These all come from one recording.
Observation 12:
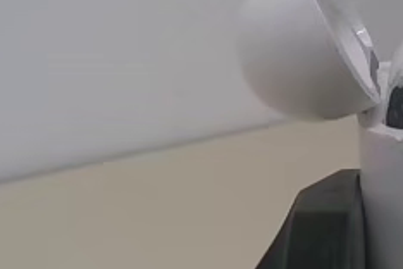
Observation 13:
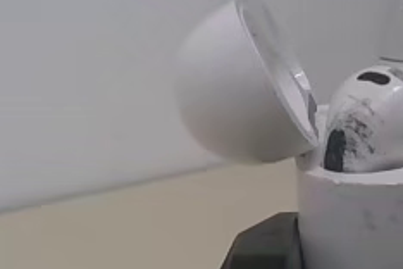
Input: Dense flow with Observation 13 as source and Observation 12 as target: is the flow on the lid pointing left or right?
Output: Right.
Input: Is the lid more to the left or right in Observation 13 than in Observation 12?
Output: Left.
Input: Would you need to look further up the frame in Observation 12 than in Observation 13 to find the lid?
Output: Yes.
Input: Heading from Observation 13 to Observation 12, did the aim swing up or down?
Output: Down.
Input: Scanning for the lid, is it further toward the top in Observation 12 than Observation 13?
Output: Yes.
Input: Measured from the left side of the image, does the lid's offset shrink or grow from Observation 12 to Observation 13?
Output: Shrink.
